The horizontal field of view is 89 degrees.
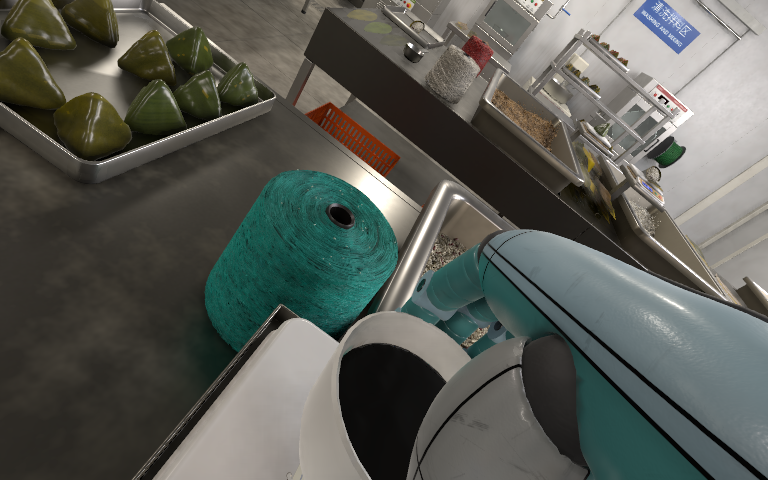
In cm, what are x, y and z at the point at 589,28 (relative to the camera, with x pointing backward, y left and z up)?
(-459.0, -242.5, 249.5)

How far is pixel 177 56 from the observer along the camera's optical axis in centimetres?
66.8

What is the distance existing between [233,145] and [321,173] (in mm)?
274

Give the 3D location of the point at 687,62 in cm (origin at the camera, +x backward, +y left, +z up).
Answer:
(-447.0, -348.7, 203.9)

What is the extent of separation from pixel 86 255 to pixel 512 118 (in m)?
1.94

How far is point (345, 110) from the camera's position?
2.43 metres

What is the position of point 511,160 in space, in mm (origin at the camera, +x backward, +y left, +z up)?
(-1512, -496, 309)

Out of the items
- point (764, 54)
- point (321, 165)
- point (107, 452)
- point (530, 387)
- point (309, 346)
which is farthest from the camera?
point (764, 54)

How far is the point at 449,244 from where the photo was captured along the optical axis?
0.77 meters

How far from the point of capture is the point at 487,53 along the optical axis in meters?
2.08

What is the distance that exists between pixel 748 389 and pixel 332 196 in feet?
1.22

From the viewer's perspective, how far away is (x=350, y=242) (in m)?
0.37

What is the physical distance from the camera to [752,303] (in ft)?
7.48

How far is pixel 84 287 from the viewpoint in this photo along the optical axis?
1.207 ft

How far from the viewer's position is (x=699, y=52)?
439.5 centimetres

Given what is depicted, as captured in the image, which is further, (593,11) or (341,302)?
(593,11)

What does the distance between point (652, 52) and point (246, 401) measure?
19.107 feet

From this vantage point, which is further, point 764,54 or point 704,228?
point 704,228

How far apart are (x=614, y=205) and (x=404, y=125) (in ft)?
3.56

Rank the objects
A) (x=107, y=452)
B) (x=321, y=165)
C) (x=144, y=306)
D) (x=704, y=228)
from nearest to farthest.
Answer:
(x=107, y=452) < (x=144, y=306) < (x=321, y=165) < (x=704, y=228)

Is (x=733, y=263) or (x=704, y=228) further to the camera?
(x=704, y=228)

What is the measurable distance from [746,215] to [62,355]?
682.4 cm

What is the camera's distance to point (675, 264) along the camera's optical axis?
152.7cm
